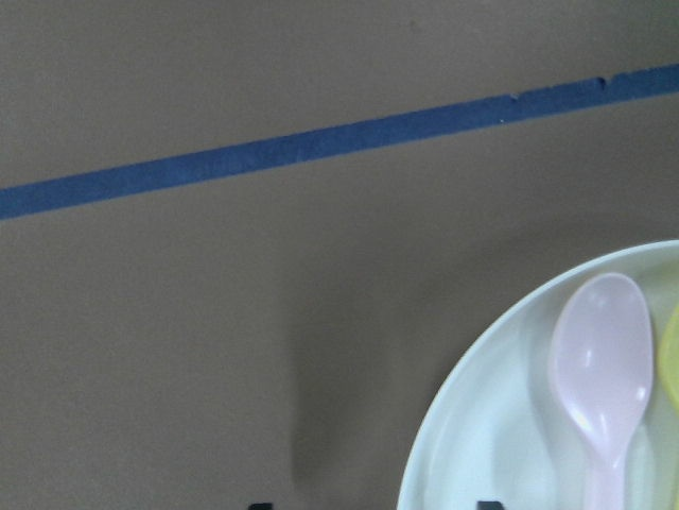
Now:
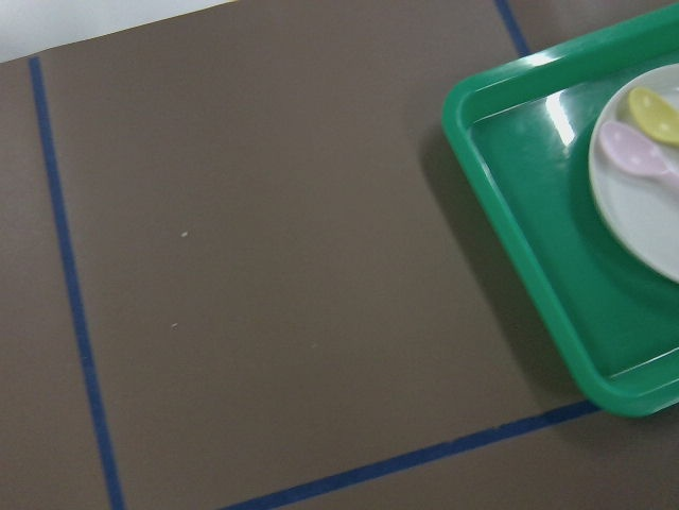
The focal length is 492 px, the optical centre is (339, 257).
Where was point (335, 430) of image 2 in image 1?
[349, 27]
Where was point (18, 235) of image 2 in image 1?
out of view
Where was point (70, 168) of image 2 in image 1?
out of view
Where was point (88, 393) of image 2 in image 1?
out of view
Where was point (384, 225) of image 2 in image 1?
out of view
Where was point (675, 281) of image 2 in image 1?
out of view
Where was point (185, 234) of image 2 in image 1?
out of view
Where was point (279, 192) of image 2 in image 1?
out of view
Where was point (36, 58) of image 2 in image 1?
out of view
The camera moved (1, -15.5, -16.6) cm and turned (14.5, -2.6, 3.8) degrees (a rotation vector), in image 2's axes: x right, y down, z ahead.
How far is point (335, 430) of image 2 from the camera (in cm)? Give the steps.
Same point in image 1: (349, 27)
Lens distortion: small
Without the rotation = (349, 27) rotated by (-14.5, 2.6, -3.8) degrees = (360, 164)
Shift in y = 164 - 430 = -266 px
Pixels from centre = 164 - 257 = -93 px
Depth = (focal length * move down - pixels from centre * move ahead) / shift = (492 * (-15.5) - (-93) * (-16.6)) / (-266) = (-7626 - 1543.8) / (-266) = -9169.8 / (-266) = 34.5 cm
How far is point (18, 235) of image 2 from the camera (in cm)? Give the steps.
Same point in image 1: out of view, so can't triangulate
Estimated depth ~ 38.1 cm
